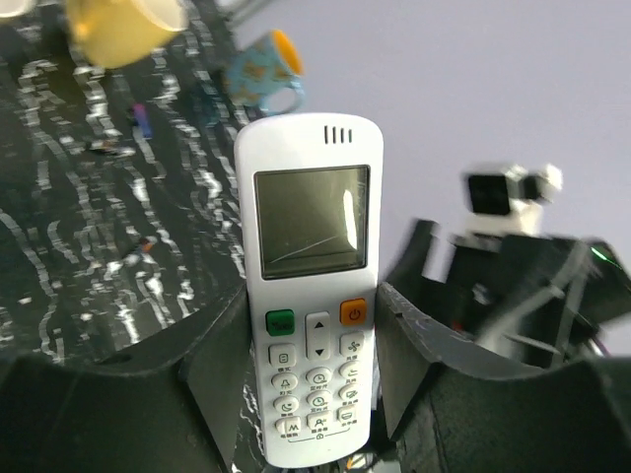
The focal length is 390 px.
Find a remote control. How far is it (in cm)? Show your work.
Location: (311, 297)
Edges: (247, 290), (376, 290)
Span in pixels = 376 - 247 = 129 px
Real span ≈ 4.4 cm
Depth = focal length × real span / span in pixels = 390 × 4.4 / 129 = 13.3 cm
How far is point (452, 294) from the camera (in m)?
0.318
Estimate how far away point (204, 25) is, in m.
0.666
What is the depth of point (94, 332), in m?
0.335
